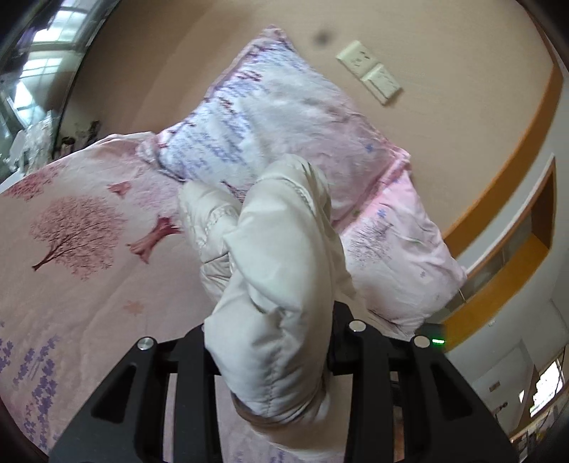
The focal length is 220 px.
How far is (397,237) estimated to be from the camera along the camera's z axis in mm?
516

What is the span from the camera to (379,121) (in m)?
0.475

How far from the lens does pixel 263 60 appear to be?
0.368 m

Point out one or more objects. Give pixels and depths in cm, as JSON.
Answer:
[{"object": "jacket", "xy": [281, 270], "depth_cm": 7.0}, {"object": "pillows", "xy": [270, 117], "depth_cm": 38.4}]

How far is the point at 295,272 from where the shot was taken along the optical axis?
0.229 ft

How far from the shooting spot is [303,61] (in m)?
0.371

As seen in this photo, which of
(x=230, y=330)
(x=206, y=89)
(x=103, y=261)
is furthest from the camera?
(x=206, y=89)

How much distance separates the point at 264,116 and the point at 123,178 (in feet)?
0.929

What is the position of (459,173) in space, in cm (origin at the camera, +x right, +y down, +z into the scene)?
(58.6, -19.6, 52.8)

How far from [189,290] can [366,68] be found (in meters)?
0.600

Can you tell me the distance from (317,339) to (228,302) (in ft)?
0.111

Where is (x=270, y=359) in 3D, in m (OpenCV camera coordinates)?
(-0.004, 0.039, 0.060)

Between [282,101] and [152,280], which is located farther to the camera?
[282,101]

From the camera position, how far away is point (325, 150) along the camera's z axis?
423mm

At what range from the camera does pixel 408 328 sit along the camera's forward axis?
24.75 inches

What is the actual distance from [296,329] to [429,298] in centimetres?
69.0

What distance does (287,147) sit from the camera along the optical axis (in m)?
0.404

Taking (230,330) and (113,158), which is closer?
(230,330)
